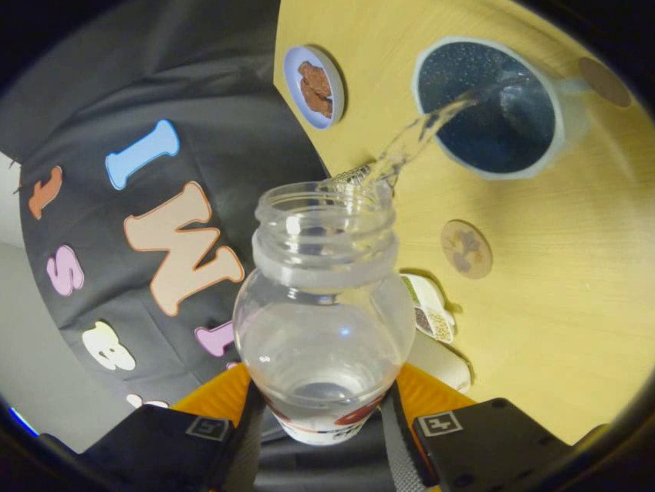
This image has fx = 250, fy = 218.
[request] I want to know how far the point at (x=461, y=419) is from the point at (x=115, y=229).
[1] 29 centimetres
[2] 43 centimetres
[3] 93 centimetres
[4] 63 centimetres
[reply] 3
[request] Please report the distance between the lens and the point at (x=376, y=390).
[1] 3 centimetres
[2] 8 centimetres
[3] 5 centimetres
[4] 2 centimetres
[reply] 2
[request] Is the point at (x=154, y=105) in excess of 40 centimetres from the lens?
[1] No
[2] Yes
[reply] 2
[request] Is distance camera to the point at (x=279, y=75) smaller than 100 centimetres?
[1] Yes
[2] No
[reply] 1
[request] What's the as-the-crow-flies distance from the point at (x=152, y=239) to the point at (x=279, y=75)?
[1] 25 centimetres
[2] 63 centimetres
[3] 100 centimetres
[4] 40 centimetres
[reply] 2
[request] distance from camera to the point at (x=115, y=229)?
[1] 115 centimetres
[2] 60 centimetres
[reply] 2
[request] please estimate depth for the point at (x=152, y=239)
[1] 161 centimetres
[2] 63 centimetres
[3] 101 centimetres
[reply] 2
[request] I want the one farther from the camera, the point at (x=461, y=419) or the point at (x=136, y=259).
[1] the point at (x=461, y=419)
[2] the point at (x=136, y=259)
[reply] 2
